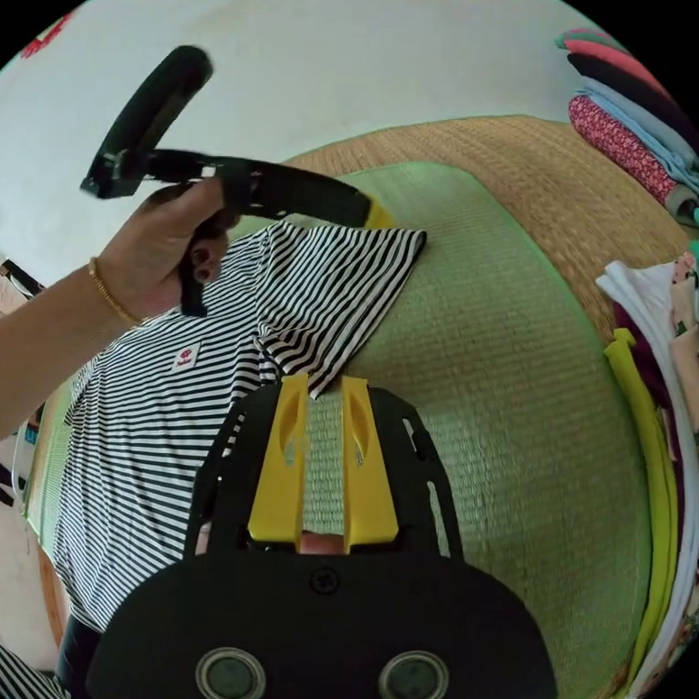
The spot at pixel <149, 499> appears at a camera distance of 23.1 cm.
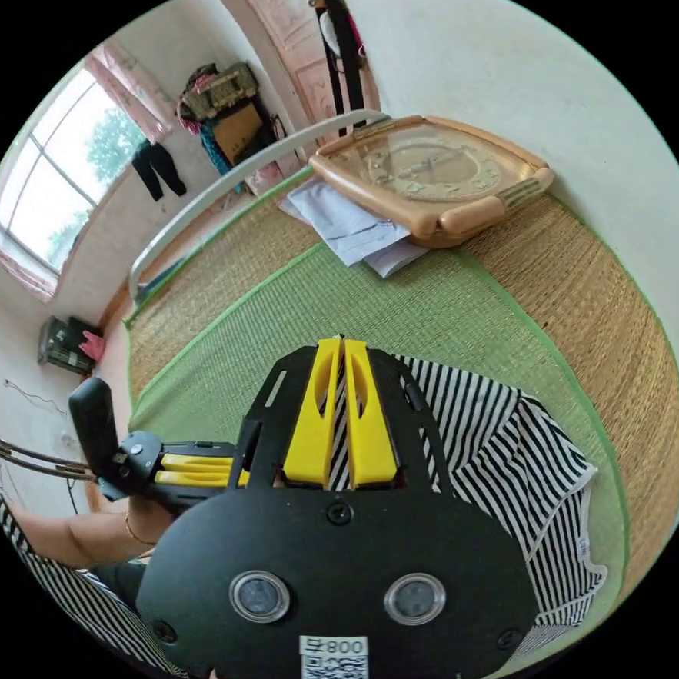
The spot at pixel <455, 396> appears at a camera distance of 26.4 cm.
